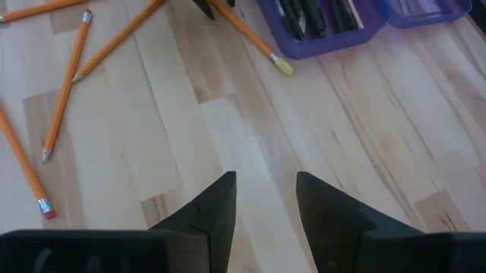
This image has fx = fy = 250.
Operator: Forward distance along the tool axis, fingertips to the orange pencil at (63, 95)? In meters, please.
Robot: approximately 0.167 meters
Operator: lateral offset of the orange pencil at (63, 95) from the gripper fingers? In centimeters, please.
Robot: left 20.7 centimeters
